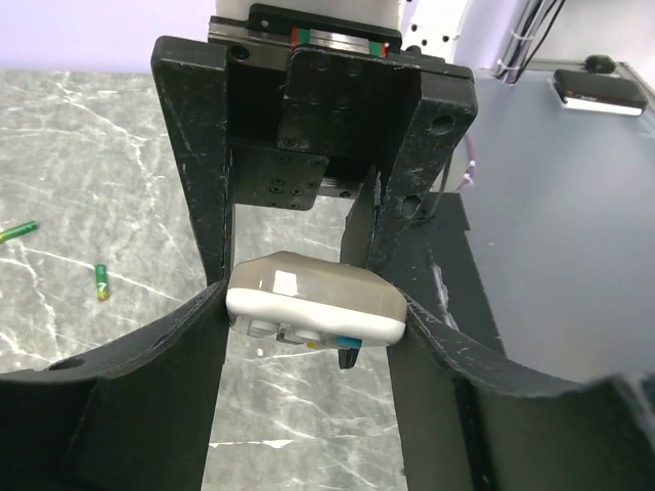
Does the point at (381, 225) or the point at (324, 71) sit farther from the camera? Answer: the point at (381, 225)
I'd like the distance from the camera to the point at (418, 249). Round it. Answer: approx. 49 cm
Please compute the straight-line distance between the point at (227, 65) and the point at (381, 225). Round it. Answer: approx. 8 cm
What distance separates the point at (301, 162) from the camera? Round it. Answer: approx. 17 cm
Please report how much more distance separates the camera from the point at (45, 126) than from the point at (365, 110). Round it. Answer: approx. 45 cm
